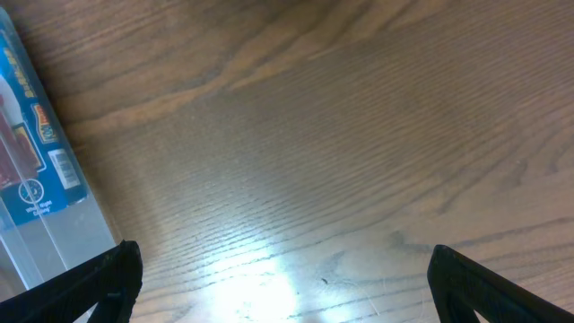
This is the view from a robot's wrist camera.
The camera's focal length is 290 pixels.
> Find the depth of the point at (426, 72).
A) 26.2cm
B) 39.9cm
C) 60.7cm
A
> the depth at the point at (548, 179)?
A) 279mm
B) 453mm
A
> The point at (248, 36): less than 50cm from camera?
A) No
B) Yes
B
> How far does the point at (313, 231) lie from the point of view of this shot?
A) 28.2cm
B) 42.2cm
A
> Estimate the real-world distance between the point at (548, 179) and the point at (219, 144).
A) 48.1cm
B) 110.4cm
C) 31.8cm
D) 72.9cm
C
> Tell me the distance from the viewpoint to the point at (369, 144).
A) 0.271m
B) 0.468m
A
